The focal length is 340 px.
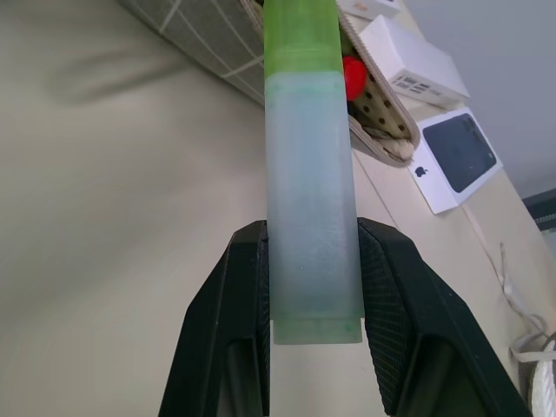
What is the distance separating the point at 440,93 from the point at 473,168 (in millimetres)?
132

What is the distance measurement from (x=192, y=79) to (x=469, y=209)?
37.3 centimetres

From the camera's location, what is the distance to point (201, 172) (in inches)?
7.70

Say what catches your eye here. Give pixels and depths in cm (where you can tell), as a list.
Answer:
- highlighter (307,199): 8.8 cm
- red marker (354,76)

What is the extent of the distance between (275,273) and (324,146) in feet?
0.116

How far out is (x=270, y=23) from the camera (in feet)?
0.338

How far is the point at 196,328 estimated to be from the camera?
61 millimetres

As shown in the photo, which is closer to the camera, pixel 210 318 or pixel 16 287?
pixel 210 318

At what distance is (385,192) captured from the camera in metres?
0.321

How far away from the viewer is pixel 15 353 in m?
0.117

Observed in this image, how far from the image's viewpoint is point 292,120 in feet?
0.304

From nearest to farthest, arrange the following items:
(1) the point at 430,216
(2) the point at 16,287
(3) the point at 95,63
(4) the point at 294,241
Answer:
1. (4) the point at 294,241
2. (2) the point at 16,287
3. (3) the point at 95,63
4. (1) the point at 430,216

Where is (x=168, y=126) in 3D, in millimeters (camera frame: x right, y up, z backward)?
(-60, 47, -195)

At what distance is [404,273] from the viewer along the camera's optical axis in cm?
6.6

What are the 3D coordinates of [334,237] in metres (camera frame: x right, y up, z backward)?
(0.015, -0.007, -0.085)

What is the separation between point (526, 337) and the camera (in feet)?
1.209

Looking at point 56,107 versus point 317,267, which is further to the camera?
point 56,107

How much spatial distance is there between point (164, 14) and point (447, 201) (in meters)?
0.310
